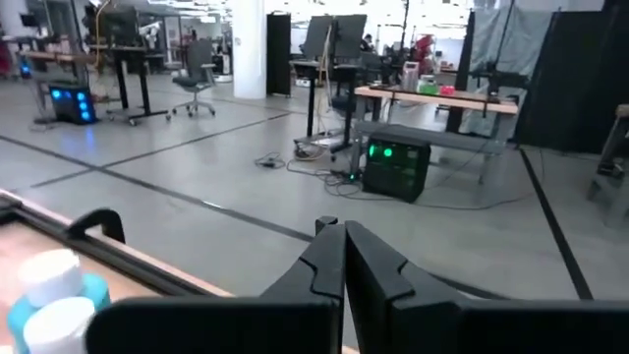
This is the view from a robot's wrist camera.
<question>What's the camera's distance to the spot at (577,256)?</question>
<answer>6.8 feet</answer>
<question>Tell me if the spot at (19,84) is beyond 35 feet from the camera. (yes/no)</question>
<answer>No</answer>
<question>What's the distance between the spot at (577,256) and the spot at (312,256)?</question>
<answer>8.8 feet</answer>
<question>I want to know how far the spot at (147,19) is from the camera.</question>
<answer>17.2 feet</answer>
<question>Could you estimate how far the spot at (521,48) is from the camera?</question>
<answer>13.7 feet</answer>
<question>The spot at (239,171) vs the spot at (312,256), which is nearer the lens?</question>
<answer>The spot at (312,256)</answer>
